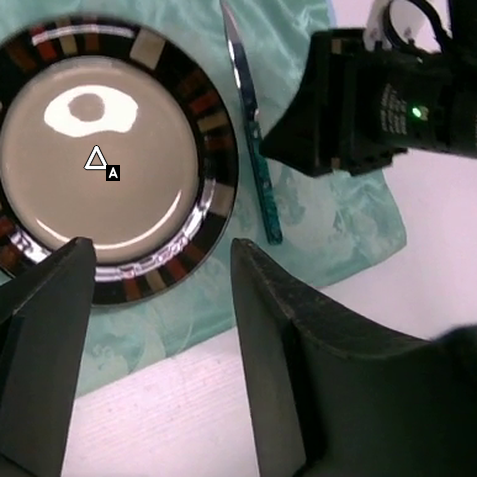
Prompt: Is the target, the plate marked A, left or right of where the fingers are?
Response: left

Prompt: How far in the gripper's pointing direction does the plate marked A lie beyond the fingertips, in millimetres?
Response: 178mm

